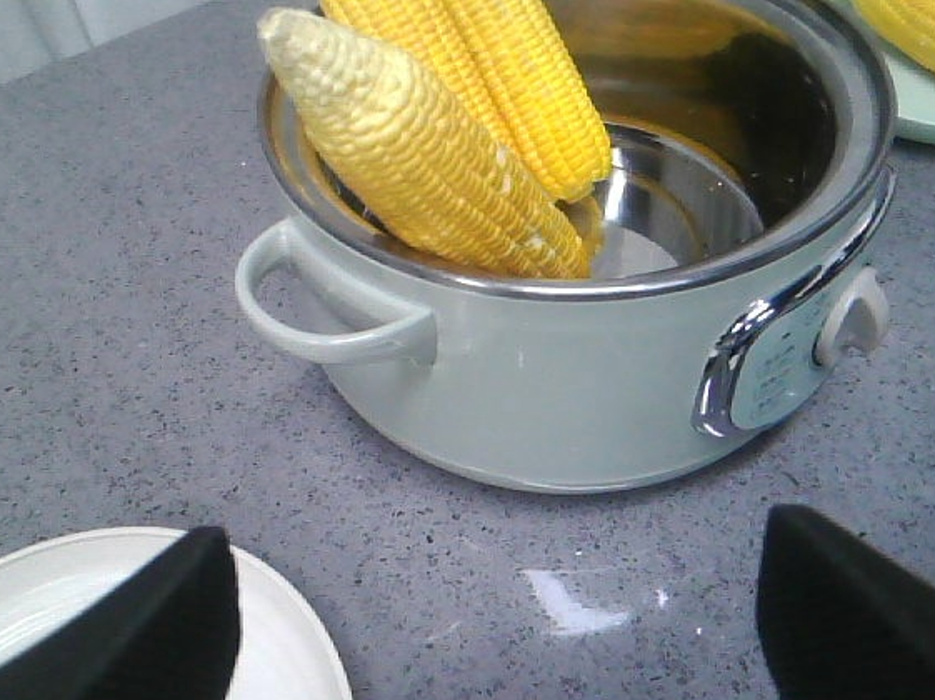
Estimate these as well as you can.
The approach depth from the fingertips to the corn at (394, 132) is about 13 cm.
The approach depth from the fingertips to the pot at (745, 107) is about 28 cm.
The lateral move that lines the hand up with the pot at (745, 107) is 12 cm right.
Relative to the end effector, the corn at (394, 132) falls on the left.
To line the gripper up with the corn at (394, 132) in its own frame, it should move 3 cm left and 5 cm up.
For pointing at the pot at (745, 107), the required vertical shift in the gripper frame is up.
